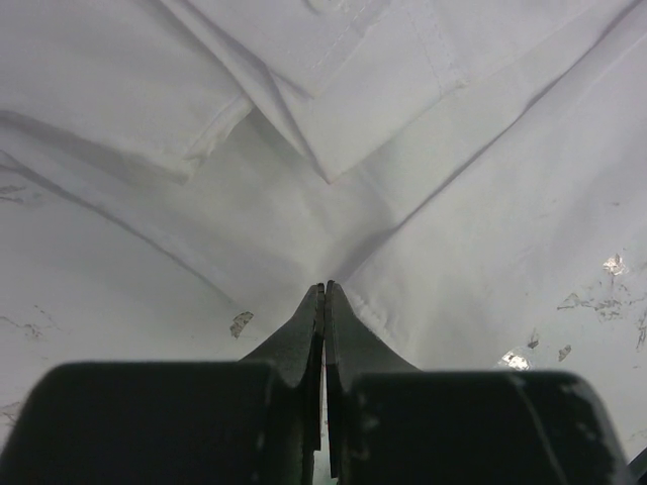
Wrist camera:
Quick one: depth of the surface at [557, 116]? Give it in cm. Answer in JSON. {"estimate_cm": 16.2}
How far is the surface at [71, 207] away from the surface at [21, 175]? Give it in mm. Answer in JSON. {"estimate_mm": 18}
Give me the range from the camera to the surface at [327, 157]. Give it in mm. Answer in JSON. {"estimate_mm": 124}
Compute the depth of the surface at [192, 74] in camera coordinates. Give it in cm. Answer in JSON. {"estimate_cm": 11.4}
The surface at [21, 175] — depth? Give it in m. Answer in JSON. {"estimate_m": 0.134}
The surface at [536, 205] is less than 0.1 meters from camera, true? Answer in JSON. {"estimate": false}
